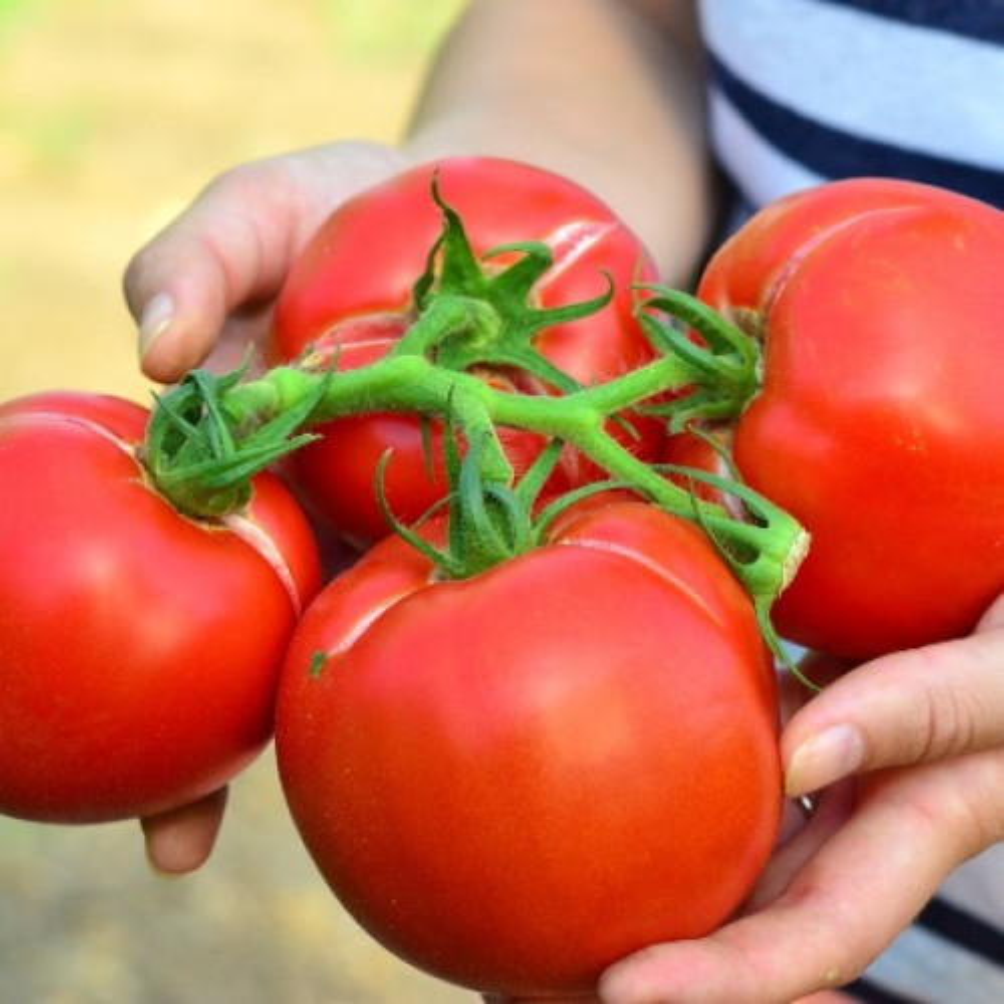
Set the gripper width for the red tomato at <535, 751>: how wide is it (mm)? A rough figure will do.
80 mm.

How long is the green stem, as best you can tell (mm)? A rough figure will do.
101 mm.

